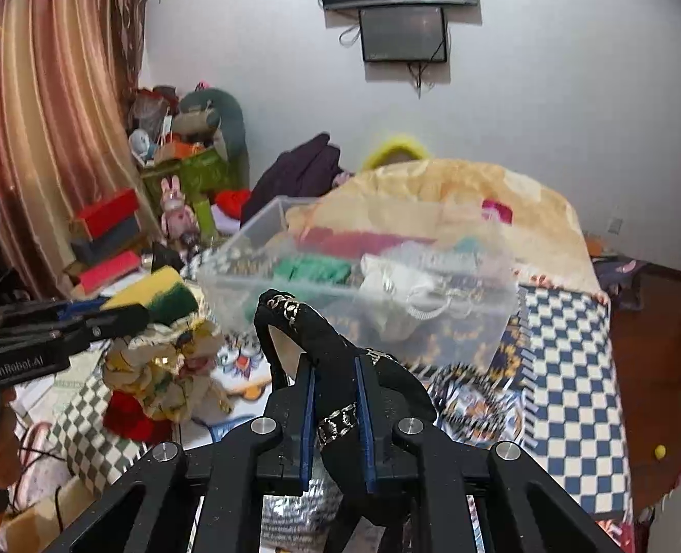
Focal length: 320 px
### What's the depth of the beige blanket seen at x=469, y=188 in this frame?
753 mm, roughly.

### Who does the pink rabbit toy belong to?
I can't tell who owns the pink rabbit toy from a photo.

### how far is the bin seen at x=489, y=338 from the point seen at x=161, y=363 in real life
Estimated: 223 mm.

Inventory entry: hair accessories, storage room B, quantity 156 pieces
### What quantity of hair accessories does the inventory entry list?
The entry lists 156 pieces.

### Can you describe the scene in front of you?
I see a cluttered room with a clear plastic container of assorted items resting on a patterned surface. My gripper is in front of it, with a black item with metal chain trim at its jaws. Behind are a beige blanket, a pile of belongings by a curtain, and a pale wall with a dark panel mounted on it.

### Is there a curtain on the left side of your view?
Yes, a striped curtain hangs on the left.

